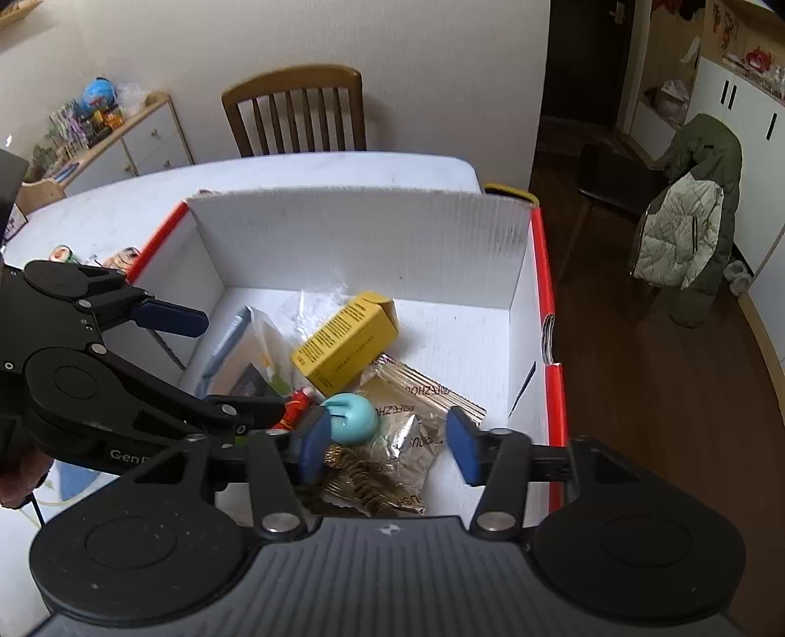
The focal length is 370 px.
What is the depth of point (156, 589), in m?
0.034
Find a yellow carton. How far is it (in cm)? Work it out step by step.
Location: (363, 328)
Edges: (308, 379), (392, 301)
Span in pixels = sqrt((392 - 308)^2 + (379 - 301)^2) = 115 px
Actual span ≈ 7.7 cm
Distance from the camera = focal length * actual span / span in pixels = 370 * 7.7 / 115 = 24.8 cm
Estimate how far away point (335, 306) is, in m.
0.296
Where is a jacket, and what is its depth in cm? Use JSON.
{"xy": [682, 244], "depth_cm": 79.9}
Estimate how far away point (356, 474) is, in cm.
19.4
